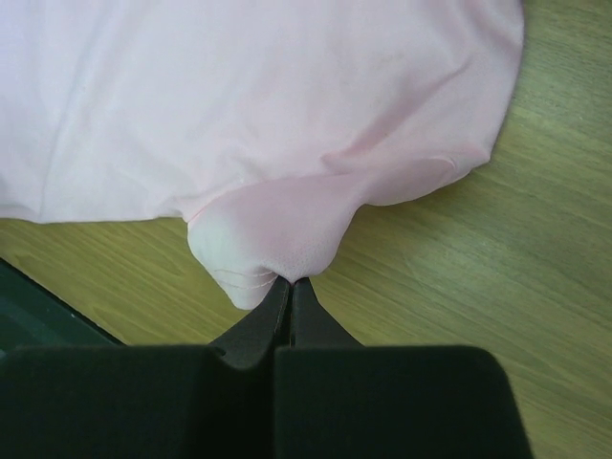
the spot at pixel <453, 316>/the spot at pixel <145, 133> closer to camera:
spot at pixel <453, 316>
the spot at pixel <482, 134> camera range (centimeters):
19
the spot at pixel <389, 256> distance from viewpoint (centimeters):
23
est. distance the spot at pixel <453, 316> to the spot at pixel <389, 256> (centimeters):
5
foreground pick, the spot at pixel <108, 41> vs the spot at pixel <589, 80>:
spot at pixel <589, 80>
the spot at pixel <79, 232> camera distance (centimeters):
34
